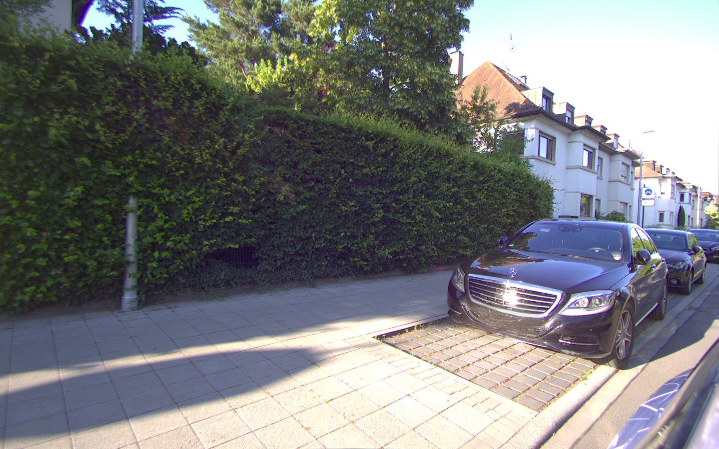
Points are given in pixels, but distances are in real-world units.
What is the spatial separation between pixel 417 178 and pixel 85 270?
19.3 ft

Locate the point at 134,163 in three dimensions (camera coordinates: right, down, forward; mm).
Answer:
(-2746, -677, 4634)

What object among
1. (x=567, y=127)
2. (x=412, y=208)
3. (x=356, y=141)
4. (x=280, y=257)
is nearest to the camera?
(x=280, y=257)

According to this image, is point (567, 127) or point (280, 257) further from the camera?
point (567, 127)

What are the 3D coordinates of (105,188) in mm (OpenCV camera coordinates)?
(-2994, -363, 4457)

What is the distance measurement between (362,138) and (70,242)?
461 cm

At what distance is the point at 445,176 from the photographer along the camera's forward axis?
28.4ft

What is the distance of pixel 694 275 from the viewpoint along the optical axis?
834cm

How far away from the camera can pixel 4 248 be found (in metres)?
3.94

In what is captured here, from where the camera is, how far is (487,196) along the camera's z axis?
397 inches

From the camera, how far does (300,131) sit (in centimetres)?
619

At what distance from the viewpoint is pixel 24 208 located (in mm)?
3990

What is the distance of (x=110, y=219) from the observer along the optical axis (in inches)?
179

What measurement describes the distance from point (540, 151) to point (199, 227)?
23995 mm

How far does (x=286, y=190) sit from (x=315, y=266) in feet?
4.78

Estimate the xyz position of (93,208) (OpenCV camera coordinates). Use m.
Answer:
(-3.09, -0.13, 4.40)

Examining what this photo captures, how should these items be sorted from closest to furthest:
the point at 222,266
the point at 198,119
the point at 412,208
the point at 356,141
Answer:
the point at 198,119, the point at 222,266, the point at 356,141, the point at 412,208

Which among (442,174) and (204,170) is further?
(442,174)

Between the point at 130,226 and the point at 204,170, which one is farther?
the point at 204,170

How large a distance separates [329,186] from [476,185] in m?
4.84

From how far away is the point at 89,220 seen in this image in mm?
4437

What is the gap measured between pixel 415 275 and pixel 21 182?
666cm

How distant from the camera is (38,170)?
4005 millimetres
